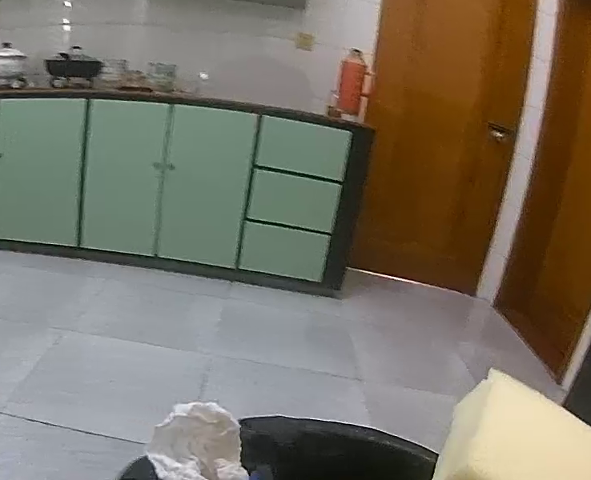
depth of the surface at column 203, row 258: 6.9 feet.
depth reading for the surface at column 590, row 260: 6.6 feet.
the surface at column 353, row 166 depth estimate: 6.6 feet.
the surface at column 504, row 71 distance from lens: 8.1 feet.
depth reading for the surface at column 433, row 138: 8.4 feet.
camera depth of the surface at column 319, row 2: 7.7 feet.
